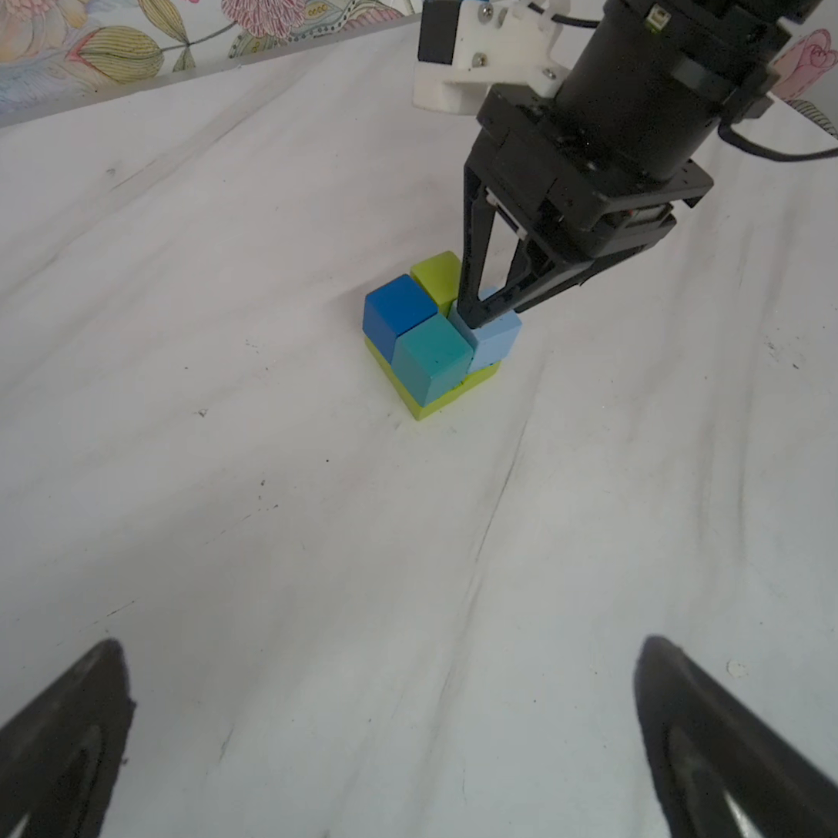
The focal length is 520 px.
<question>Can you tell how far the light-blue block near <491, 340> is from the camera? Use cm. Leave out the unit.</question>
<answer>28.1</answer>
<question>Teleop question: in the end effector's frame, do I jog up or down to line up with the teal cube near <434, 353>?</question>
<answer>down</answer>
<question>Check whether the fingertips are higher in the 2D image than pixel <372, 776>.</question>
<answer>yes</answer>
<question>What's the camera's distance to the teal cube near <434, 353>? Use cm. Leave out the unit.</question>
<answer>27.0</answer>
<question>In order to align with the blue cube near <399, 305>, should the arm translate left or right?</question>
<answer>right</answer>
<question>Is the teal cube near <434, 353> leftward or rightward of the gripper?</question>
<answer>right</answer>
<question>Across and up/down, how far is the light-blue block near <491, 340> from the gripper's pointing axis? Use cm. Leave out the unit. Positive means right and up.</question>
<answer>[6.1, -2.3]</answer>
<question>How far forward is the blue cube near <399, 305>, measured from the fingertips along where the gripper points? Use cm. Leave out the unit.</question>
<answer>20.8</answer>
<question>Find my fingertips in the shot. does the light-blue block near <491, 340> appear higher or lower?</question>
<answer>higher</answer>
